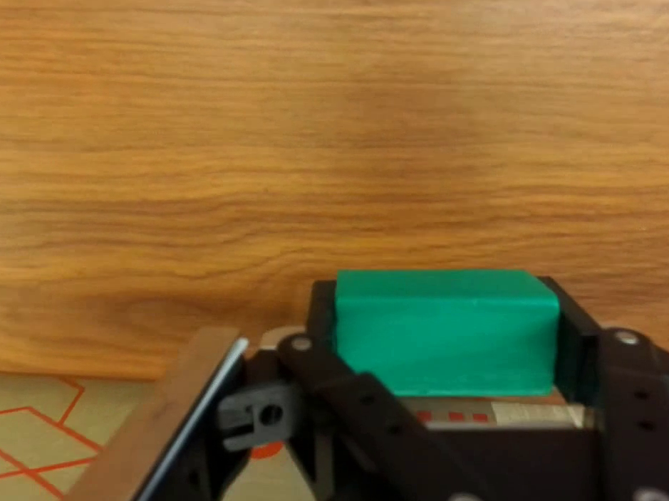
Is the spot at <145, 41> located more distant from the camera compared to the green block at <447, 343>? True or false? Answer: True.
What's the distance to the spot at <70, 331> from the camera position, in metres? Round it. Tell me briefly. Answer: Around 0.23m.
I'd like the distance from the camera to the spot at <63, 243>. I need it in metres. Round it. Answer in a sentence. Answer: It's roughly 0.22m from the lens.
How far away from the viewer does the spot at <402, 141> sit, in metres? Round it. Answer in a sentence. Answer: The spot at <402, 141> sits about 0.20m away.
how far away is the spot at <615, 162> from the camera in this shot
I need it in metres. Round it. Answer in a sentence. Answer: The spot at <615, 162> sits about 0.20m away.
